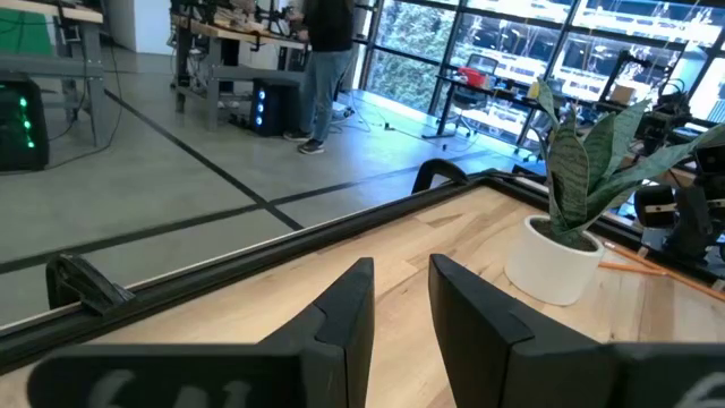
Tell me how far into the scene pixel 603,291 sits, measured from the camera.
Approximately 0.497 metres.

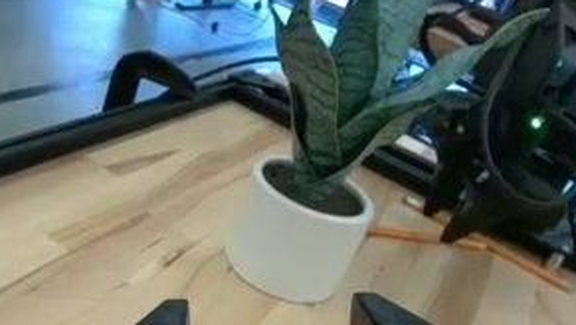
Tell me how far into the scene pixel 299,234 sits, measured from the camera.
Approximately 0.453 metres.

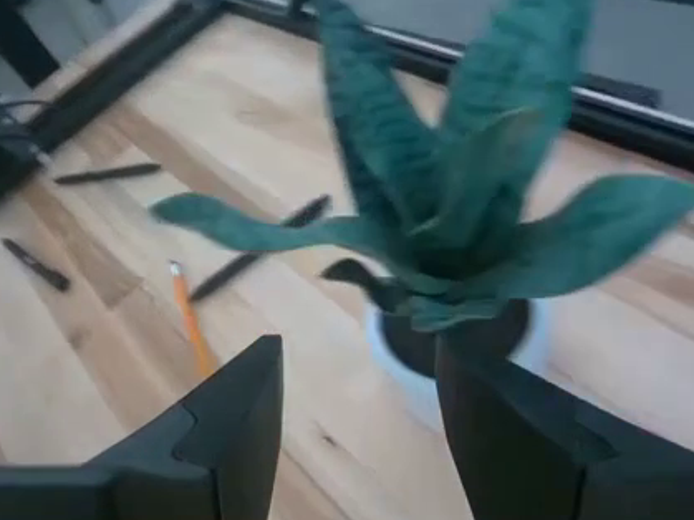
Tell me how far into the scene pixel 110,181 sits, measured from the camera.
Approximately 0.576 metres.

